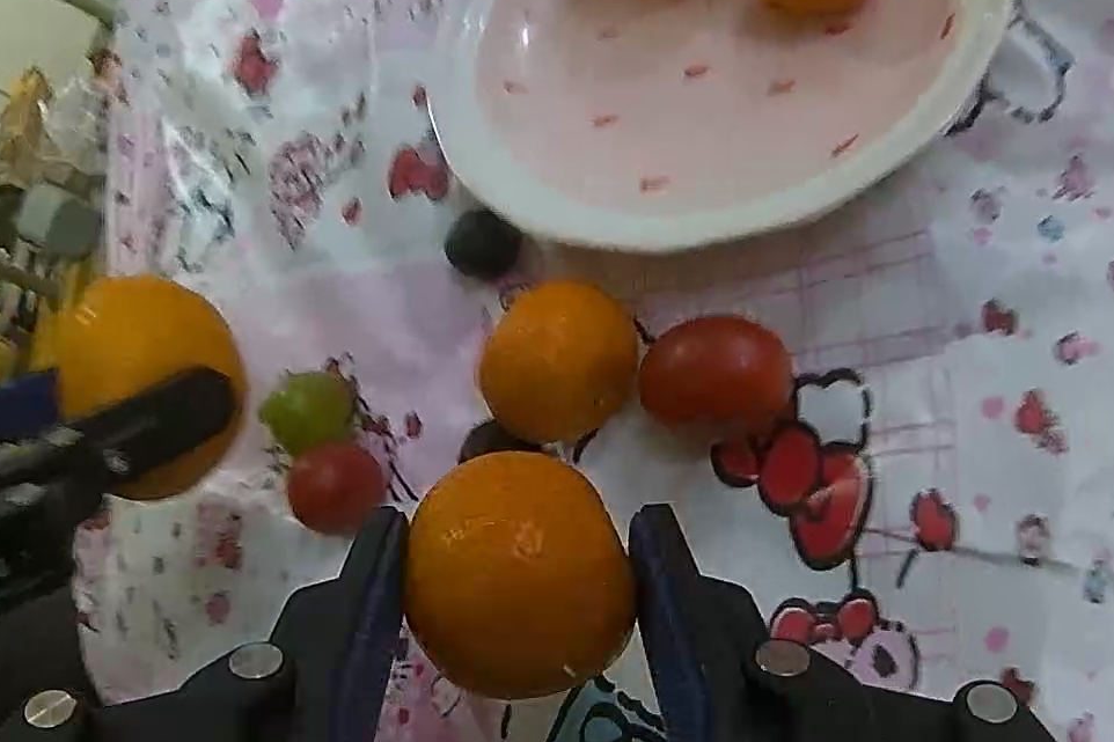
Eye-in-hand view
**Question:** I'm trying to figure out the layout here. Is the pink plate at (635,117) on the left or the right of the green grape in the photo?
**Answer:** right

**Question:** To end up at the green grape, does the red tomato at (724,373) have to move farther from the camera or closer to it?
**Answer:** farther

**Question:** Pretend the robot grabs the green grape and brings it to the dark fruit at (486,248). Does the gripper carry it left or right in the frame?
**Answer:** right

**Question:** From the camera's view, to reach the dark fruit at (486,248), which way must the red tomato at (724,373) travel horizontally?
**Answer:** left

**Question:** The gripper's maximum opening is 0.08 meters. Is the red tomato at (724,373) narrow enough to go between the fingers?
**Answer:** yes

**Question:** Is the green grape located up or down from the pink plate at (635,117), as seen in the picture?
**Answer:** down

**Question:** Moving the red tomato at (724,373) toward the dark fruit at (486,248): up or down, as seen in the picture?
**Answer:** up

